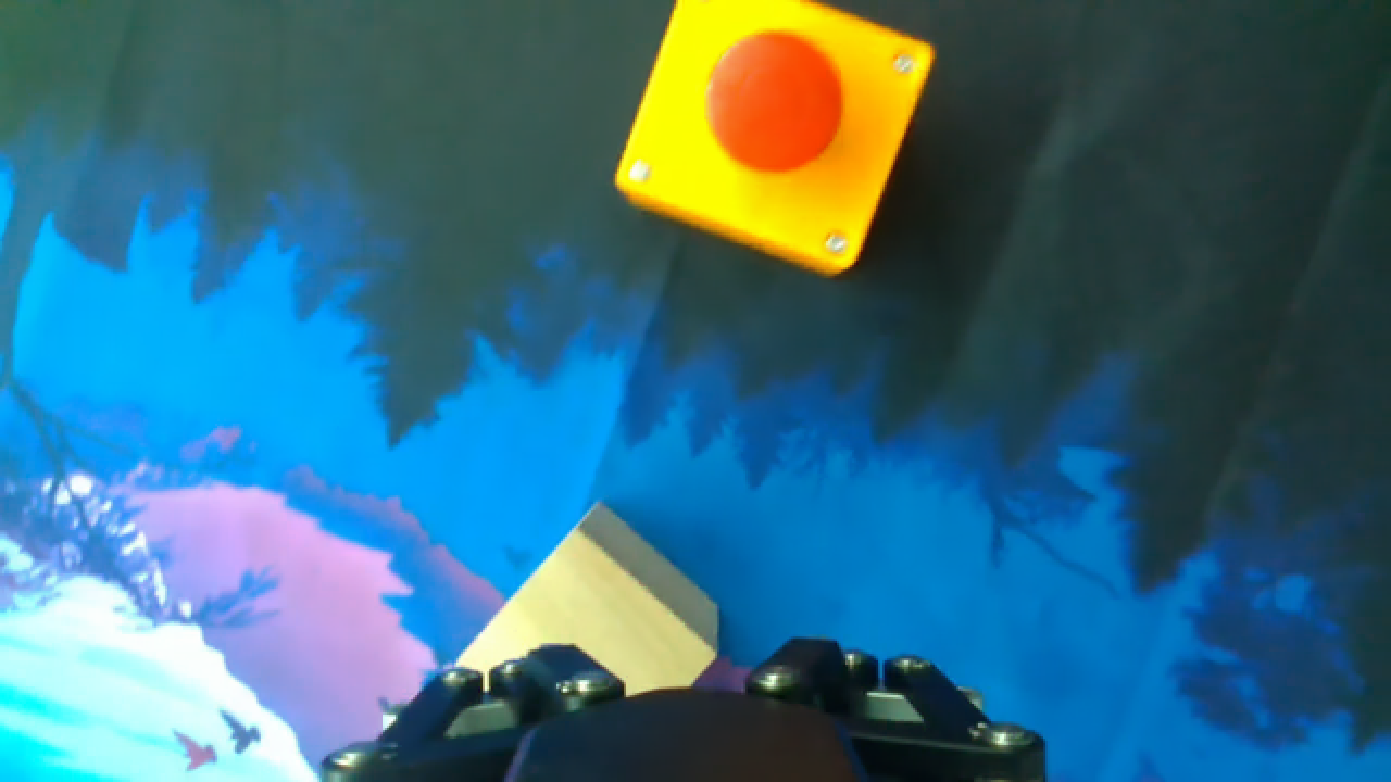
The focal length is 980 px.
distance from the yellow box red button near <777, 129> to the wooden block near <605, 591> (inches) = 5.9
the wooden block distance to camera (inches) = 12.2
